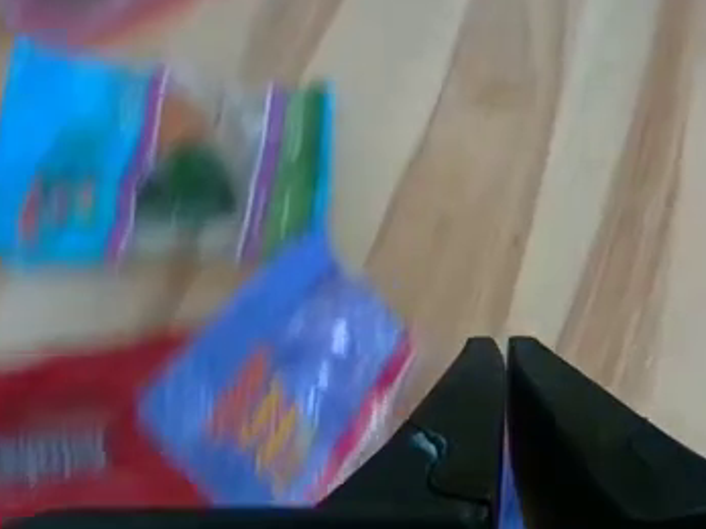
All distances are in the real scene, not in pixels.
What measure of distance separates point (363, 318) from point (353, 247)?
29mm

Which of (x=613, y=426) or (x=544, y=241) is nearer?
(x=613, y=426)

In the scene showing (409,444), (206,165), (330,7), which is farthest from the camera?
(330,7)

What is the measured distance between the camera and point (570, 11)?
0.243 metres

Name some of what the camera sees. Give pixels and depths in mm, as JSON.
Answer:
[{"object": "packet", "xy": [273, 371], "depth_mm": 151}]

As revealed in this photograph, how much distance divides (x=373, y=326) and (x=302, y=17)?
0.126 m

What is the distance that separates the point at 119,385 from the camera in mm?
173

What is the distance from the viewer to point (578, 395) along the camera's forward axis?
7.9cm

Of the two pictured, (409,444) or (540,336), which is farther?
(540,336)

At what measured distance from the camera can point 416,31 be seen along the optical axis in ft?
0.779

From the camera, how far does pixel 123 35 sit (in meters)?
0.235

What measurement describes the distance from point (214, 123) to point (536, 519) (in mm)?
161

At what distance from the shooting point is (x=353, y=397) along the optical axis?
16.0cm

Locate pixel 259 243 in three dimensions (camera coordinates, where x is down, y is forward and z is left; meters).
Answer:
(-0.006, 0.195, 0.026)

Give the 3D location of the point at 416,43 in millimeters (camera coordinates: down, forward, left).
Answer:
(-79, 235, -23)

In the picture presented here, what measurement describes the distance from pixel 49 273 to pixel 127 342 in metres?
0.031

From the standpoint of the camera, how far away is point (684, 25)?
0.239 m

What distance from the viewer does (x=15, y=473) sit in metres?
0.159
